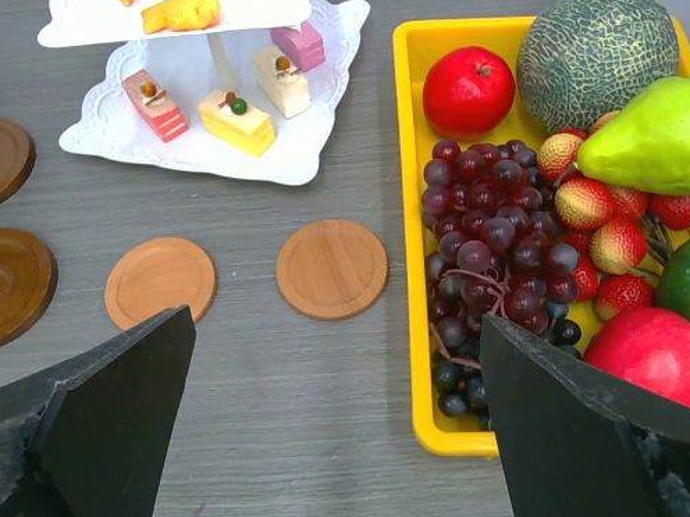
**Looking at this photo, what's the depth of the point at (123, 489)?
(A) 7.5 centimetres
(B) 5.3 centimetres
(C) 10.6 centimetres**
C

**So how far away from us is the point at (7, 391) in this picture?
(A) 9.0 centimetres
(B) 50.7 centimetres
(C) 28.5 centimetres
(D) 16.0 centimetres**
A

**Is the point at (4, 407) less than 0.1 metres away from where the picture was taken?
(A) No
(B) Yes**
B

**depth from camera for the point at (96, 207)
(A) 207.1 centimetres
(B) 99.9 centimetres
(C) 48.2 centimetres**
C

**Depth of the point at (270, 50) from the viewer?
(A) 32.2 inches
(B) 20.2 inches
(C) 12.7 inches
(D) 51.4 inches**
B

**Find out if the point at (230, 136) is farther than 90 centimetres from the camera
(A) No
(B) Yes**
A

